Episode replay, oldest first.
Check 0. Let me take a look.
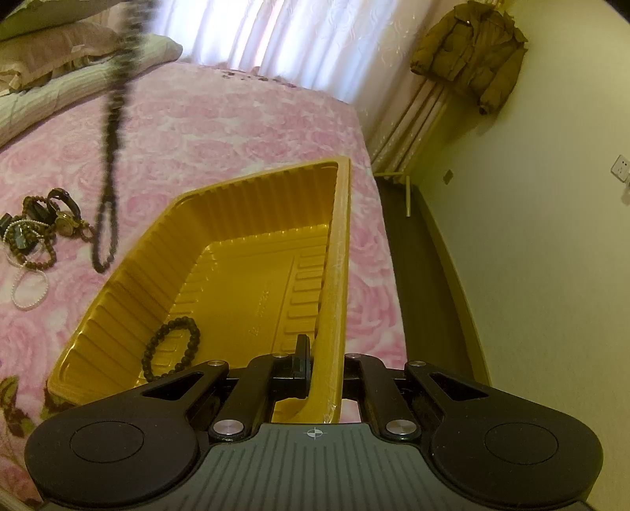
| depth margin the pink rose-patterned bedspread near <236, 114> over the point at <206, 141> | 0.16 m |
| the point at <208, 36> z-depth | 1.30 m |
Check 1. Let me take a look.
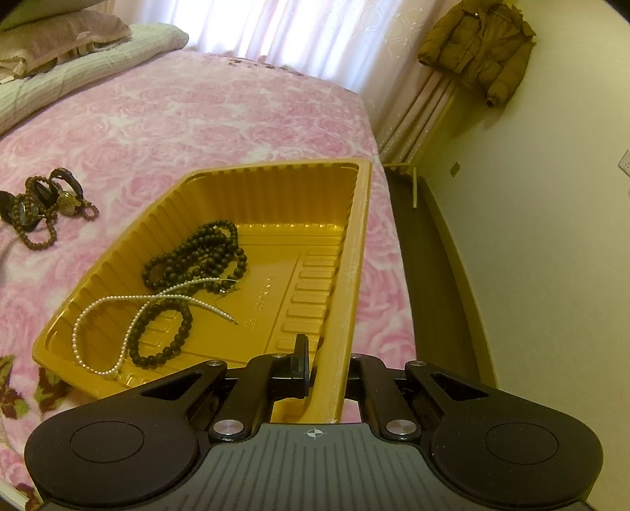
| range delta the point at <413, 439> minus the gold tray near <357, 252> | -0.09 m |
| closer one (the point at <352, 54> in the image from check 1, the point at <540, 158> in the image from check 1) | the point at <540, 158> in the image from check 1 |
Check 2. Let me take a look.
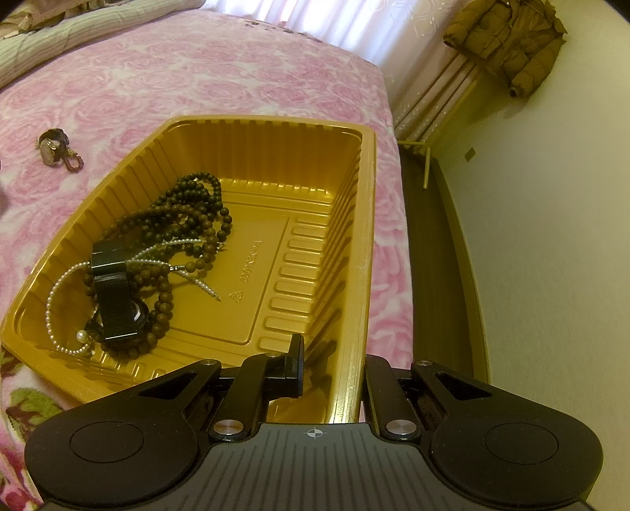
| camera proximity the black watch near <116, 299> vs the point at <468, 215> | the black watch near <116, 299> |
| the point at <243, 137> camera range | 0.26 m |
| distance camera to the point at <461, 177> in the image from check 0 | 1.60 m |
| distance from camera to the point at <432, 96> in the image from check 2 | 1.50 m |
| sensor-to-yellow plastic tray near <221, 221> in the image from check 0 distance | 0.31 m |
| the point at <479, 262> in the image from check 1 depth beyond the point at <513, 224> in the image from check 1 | 0.19 m |
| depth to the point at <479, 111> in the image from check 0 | 1.31 m |
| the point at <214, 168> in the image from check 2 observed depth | 0.28 m |
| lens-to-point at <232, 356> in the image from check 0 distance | 0.20 m |
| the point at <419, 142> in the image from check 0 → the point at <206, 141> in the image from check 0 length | 1.62 m |
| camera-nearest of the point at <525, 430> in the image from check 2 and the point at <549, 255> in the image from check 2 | the point at <525, 430> in the image from check 2 |
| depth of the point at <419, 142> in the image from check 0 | 1.74 m |
